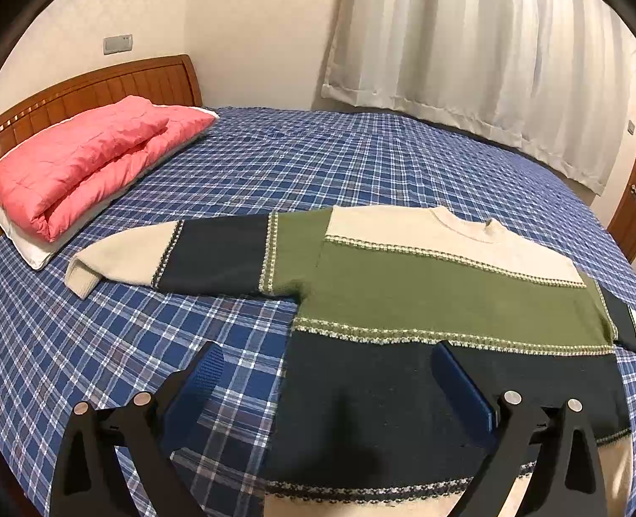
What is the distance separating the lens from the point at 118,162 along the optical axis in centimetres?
41.1

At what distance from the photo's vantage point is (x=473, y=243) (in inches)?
12.76

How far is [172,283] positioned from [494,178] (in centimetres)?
77.9

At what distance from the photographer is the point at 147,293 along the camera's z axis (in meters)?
0.252

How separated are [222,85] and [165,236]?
3.900ft

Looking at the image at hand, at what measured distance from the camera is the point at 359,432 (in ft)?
0.483

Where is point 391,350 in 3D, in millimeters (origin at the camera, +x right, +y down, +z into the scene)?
(61, 76, 199)

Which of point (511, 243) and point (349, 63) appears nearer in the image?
point (511, 243)

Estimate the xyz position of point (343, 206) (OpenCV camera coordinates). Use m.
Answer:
(0.039, -0.083, 0.400)

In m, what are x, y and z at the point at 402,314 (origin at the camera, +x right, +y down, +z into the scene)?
(0.080, 0.052, 0.229)

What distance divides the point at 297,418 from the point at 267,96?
1332mm

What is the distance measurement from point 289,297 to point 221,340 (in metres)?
0.081

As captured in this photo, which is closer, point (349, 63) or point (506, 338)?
point (506, 338)

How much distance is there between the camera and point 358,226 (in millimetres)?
329

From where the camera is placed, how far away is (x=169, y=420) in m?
0.058

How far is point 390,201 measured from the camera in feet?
1.374

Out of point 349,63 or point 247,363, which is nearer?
point 247,363

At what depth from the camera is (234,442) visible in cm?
14.8

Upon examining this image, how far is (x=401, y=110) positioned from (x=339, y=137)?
54.1 cm

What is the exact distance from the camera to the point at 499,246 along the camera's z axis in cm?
32.3

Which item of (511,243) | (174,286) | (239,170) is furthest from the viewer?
(239,170)

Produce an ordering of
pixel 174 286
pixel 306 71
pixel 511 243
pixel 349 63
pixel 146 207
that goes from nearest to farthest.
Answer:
pixel 174 286, pixel 511 243, pixel 146 207, pixel 349 63, pixel 306 71

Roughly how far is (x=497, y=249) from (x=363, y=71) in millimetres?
935
